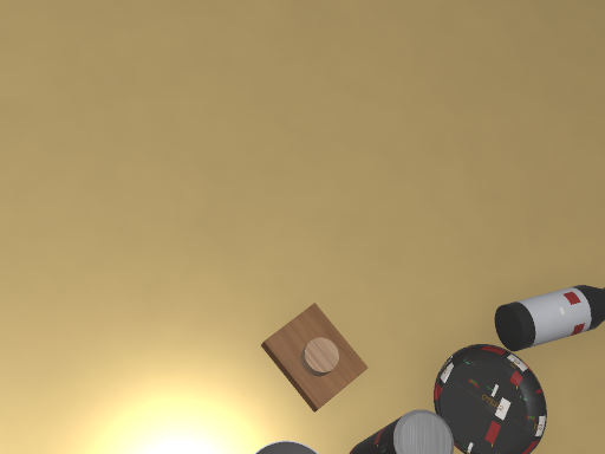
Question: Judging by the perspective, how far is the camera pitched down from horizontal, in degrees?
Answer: 61

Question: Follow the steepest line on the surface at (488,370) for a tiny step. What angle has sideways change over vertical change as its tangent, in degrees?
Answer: 90

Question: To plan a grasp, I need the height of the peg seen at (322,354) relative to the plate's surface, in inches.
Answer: 0.6

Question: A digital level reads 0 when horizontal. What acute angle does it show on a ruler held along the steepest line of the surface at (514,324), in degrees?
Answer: 89

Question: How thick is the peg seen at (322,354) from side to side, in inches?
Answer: 1.3

